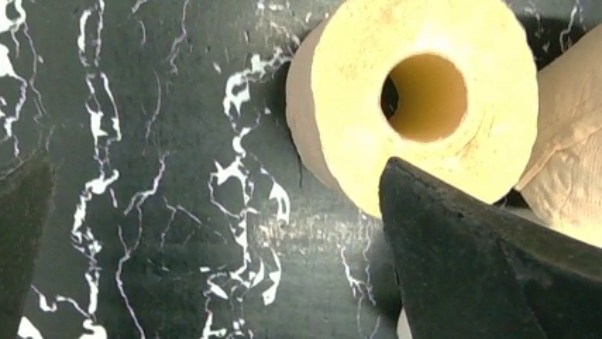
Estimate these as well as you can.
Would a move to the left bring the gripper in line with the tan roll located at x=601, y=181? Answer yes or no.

No.

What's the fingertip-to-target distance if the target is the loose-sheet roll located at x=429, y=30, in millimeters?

It measures 143 mm.

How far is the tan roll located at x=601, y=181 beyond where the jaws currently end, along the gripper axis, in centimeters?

About 5.6 cm.

